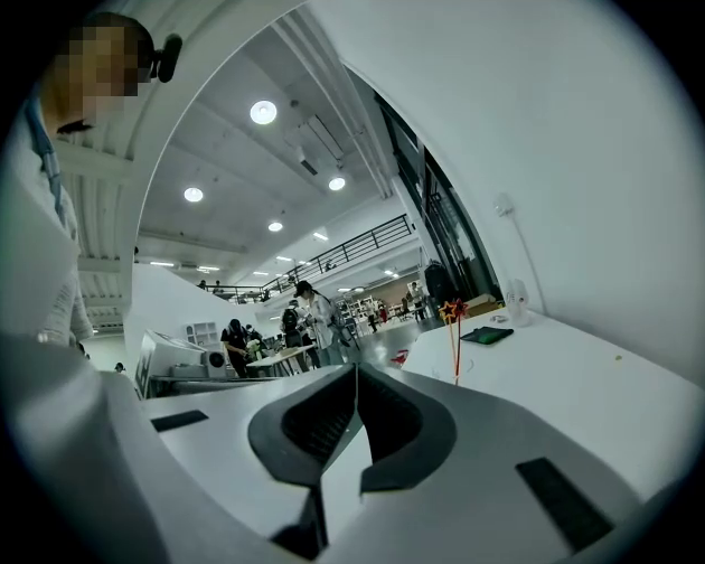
As far as I can tell, point (413, 152) is 2.77 metres from the camera.
Measured from the camera, point (351, 148) is 3.82 metres away.
The distance separating point (429, 247) and point (431, 188) is roughly 1.89 metres.
Comparing point (431, 188) and point (429, 247), the smaller distance from the camera belongs to point (431, 188).
The distance separating point (270, 282) and point (355, 162) is roughly 4.81 metres.
